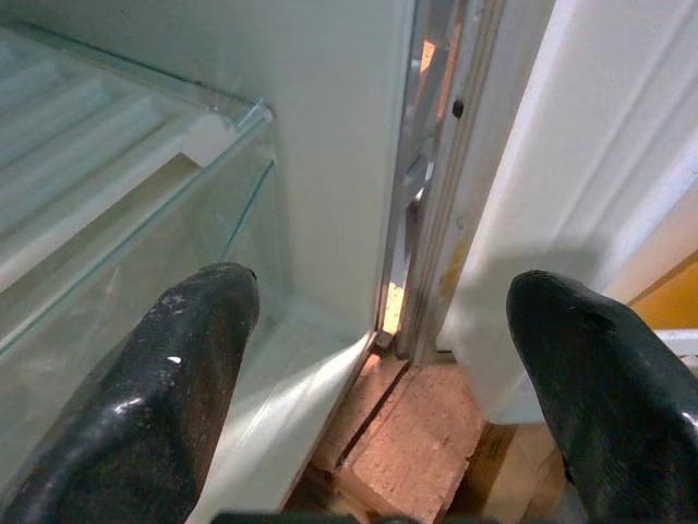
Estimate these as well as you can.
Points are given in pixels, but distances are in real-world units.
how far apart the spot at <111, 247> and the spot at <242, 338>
About 5.5 inches apart.

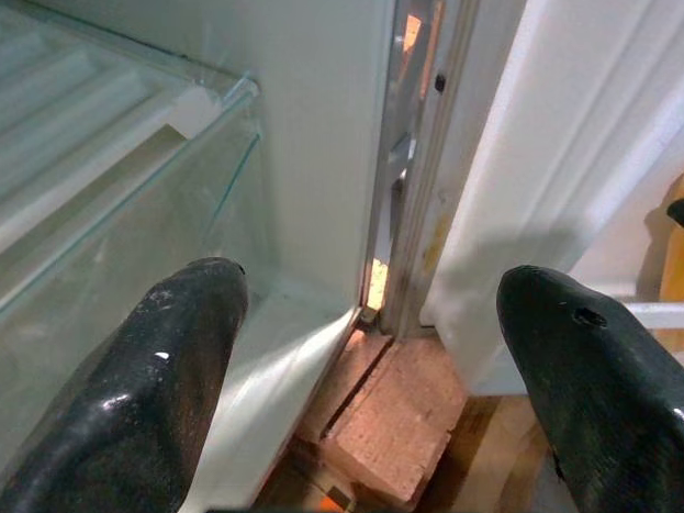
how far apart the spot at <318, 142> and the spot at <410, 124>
About 2.4 inches apart.

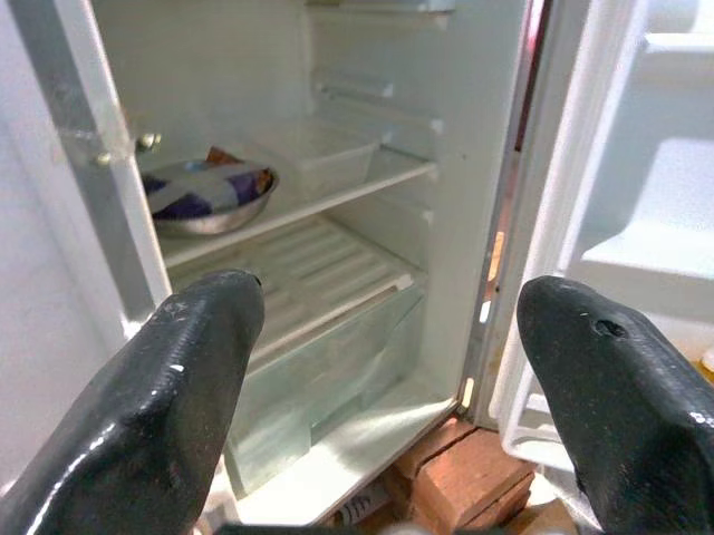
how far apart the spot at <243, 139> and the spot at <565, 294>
About 20.7 inches apart.

